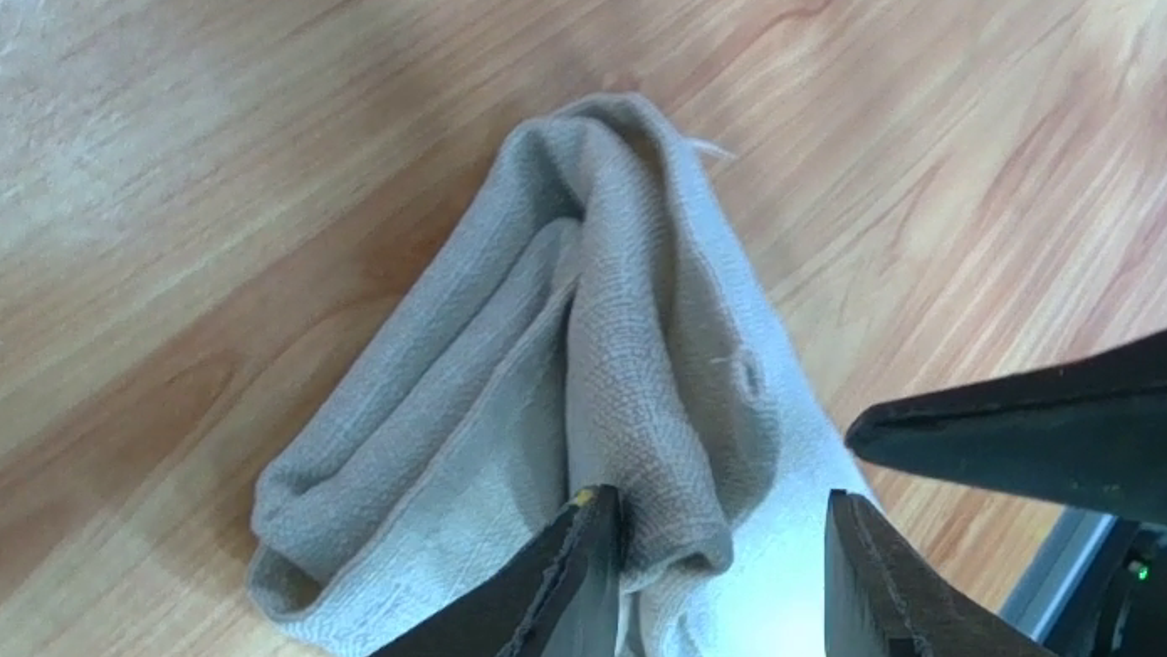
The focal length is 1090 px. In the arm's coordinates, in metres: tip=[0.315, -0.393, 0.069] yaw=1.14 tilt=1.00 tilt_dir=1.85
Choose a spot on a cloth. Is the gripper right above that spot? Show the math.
Cloth: at (581, 362)
Going straight down, the gripper lands at: (712, 514)
Offset right in the picture ~ -0.002 m
Offset up in the picture ~ 0.017 m
Picture right, in the arm's axes = (cos(yaw), sin(yaw)) = (cos(1.14), sin(1.14)) = (0.418, 0.909)
Picture up, in the arm's axes = (-sin(yaw), cos(yaw)) = (-0.909, 0.418)
Move = offset right * picture right + offset up * picture up = -0.002 * (0.418, 0.909) + 0.017 * (-0.909, 0.418) = (-0.016, 0.005) m
Goal = tip + move = (0.315, -0.393) + (-0.016, 0.005) = (0.299, -0.388) m
Distance to move = sqrt((-0.016)**2 + 0.005**2) = 0.017 m
Lined up (within 0.02 m)? 0.017 < 0.02, so yes
